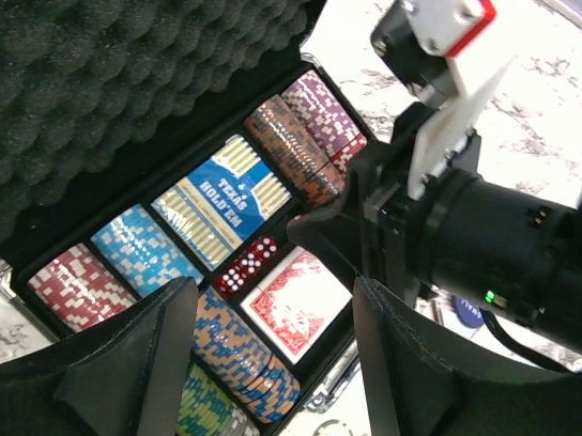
* **distance camera to the spot at (x=229, y=356):** 279 millimeters.
* **far object the spot at (x=486, y=61) vs the spot at (x=104, y=230):** The spot at (x=104, y=230).
* **the spot at (x=140, y=280) distance from viewpoint:** 268 millimeters.
* **nearer to lens (the spot at (x=179, y=196) / the spot at (x=442, y=391)):** The spot at (x=442, y=391).
* **measured depth of the spot at (x=174, y=291):** 123 millimeters.
